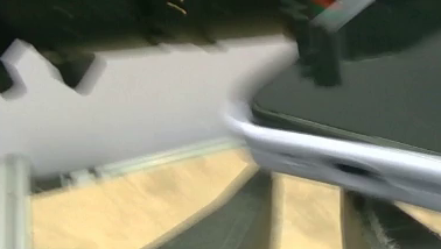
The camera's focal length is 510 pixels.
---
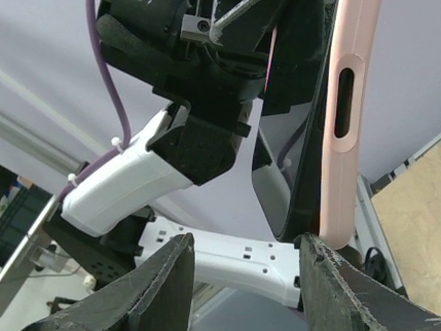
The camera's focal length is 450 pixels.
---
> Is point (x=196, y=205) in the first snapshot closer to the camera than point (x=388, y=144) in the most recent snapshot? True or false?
true
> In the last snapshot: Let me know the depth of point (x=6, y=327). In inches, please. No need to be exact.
101 inches
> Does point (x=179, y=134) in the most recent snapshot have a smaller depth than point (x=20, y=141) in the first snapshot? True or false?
true
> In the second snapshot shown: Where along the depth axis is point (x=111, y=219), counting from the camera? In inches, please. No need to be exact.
19 inches
